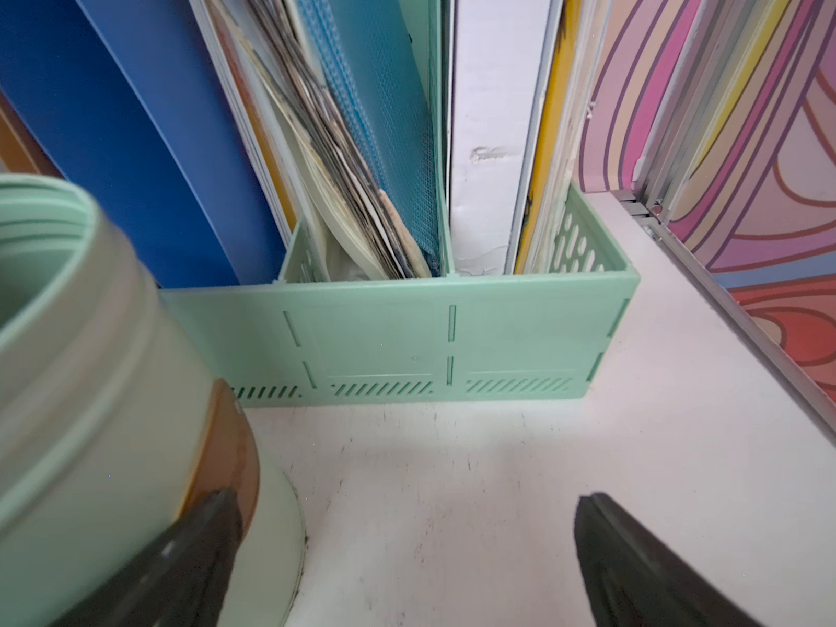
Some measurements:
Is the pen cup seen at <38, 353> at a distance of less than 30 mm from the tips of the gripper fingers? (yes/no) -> No
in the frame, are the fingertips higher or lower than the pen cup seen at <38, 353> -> Lower
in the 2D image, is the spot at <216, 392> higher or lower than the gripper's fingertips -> Higher
